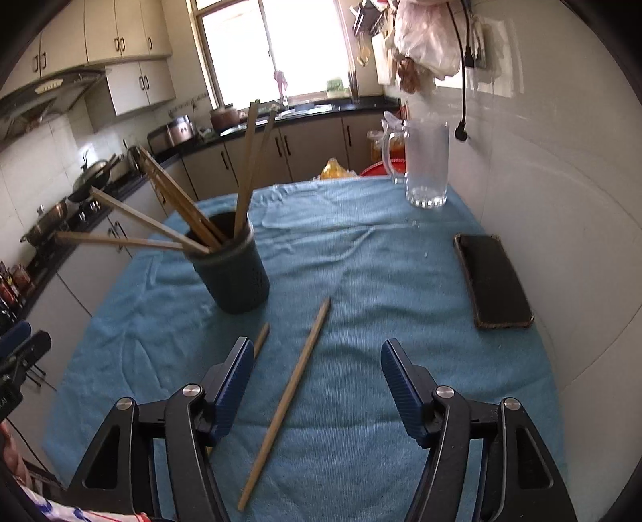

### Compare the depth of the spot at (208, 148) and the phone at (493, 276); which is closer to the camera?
The phone at (493, 276)

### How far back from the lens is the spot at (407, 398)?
Roughly 7.9 cm

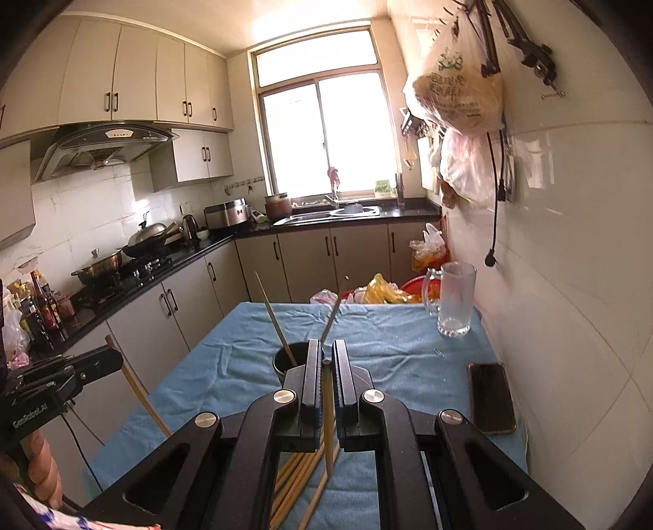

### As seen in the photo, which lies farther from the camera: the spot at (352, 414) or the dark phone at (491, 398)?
The dark phone at (491, 398)

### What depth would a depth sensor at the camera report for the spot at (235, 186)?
Roughly 215.3 cm

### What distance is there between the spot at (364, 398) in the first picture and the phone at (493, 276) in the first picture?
Roughly 21.2 cm

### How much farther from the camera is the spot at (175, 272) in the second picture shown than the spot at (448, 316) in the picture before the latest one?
96.9 cm

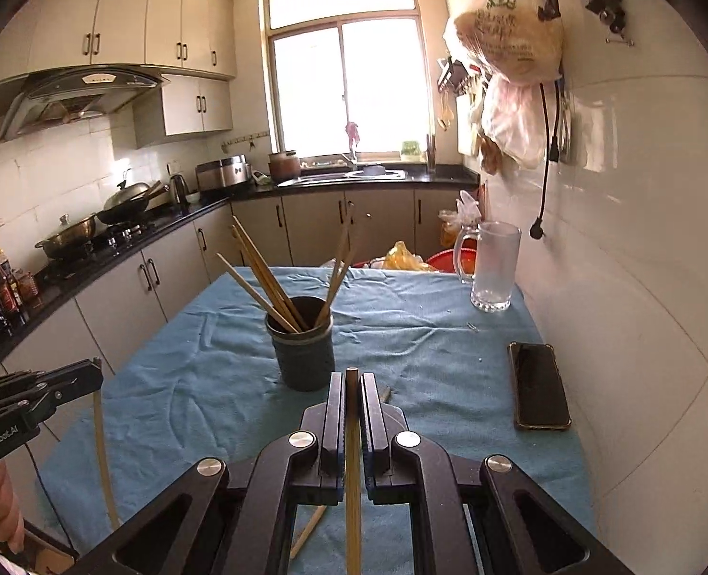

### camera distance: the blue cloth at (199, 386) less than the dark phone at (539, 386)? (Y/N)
N

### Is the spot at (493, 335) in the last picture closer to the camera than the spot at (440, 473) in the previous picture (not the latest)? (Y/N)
N

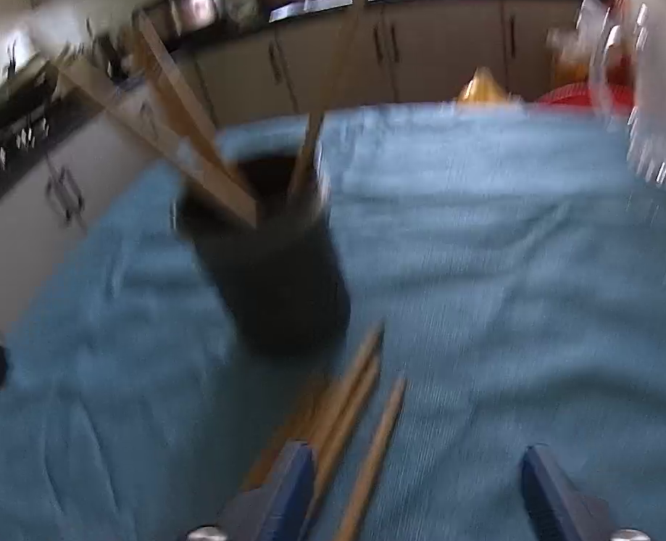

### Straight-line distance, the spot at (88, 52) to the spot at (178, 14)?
Roughly 51.9 cm

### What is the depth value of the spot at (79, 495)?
Roughly 22.1 cm

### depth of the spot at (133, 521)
Roughly 20.1 cm

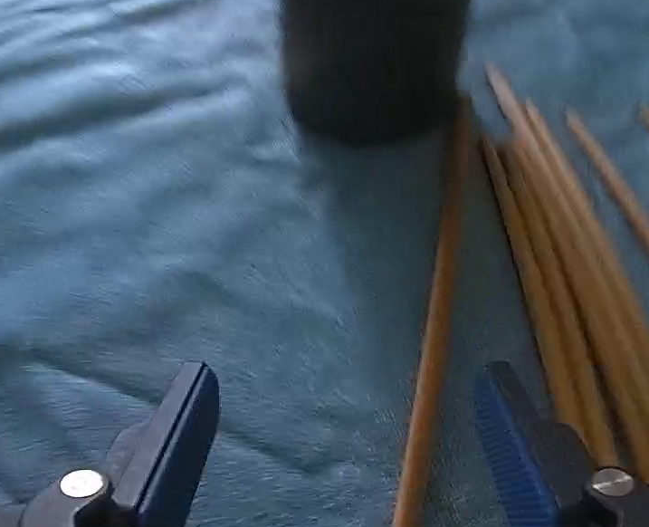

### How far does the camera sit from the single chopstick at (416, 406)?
Roughly 15.7 cm

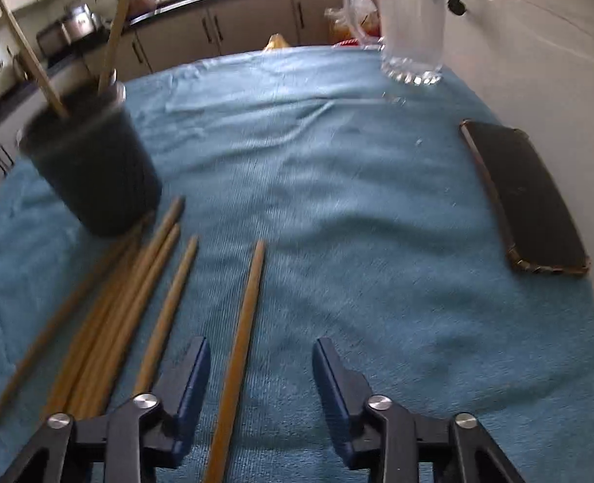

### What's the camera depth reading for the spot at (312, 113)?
Roughly 26.0 cm

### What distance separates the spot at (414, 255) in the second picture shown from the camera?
Roughly 129.7 cm

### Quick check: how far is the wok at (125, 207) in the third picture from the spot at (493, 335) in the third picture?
Roughly 154.7 cm

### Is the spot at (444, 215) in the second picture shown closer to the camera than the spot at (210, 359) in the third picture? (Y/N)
N

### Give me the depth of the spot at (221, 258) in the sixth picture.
Roughly 17.0 cm

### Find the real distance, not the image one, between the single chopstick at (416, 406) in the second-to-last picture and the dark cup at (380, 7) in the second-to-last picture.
Roughly 12.3 cm

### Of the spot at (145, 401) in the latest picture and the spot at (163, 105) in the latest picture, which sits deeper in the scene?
The spot at (163, 105) in the latest picture

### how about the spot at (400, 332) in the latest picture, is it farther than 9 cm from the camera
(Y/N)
Y

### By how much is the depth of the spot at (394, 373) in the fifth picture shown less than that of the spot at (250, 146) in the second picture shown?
180.2 cm

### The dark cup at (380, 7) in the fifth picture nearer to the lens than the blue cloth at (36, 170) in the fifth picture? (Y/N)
Y

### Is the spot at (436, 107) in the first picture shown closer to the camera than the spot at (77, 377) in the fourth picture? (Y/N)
N

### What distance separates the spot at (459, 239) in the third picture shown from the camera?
Roughly 50.9 cm

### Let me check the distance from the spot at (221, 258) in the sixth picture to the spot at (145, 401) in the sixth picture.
Roughly 10.9 cm

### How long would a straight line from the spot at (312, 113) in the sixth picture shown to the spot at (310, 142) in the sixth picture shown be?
Roughly 4.9 cm

